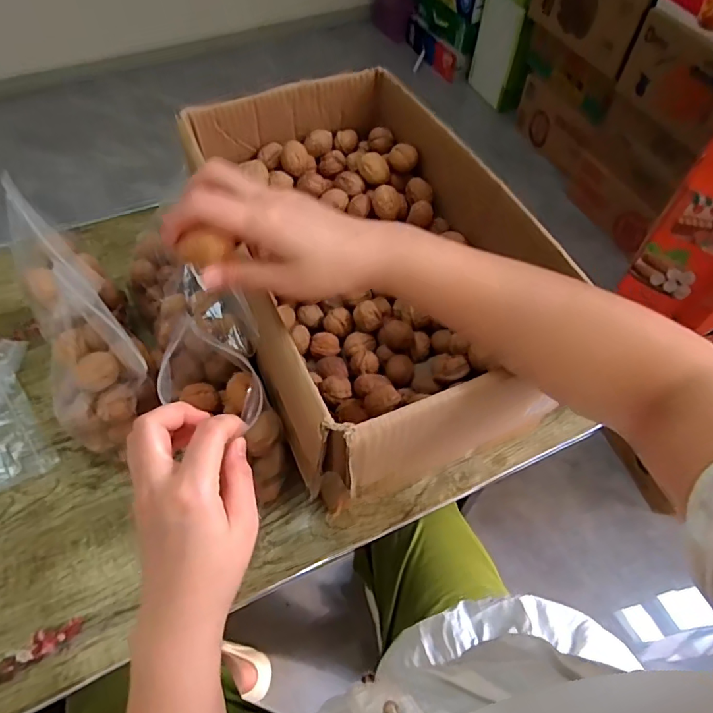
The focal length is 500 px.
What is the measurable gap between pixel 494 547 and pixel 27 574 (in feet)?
3.239

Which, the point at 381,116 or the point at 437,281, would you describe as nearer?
the point at 437,281

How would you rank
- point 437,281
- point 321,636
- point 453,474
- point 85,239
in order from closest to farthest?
1. point 437,281
2. point 453,474
3. point 85,239
4. point 321,636

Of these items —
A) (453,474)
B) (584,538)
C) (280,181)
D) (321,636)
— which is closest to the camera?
(453,474)

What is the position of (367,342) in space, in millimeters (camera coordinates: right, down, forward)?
(12, -16, 558)

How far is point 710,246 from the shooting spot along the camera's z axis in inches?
33.59

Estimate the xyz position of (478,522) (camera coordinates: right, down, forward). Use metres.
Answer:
(0.287, 0.392, 1.183)

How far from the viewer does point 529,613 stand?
47.8 centimetres

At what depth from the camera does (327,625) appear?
1073mm

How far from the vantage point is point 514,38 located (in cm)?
200.0

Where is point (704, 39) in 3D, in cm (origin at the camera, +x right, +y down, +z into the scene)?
(89.6, -81.5, 129.1)

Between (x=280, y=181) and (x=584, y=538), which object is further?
(x=584, y=538)

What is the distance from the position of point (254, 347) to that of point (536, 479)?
974 mm

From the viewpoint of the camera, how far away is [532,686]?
0.268 metres

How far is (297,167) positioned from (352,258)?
297 mm

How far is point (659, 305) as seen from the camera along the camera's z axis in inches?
39.61

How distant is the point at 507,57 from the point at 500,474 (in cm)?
210.3

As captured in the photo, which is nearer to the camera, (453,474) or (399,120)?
(453,474)

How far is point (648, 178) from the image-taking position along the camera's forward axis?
154.7 cm

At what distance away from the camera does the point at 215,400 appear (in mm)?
447

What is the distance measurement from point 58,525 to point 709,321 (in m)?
0.936

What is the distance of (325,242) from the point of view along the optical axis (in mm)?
319

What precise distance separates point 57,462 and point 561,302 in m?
0.491
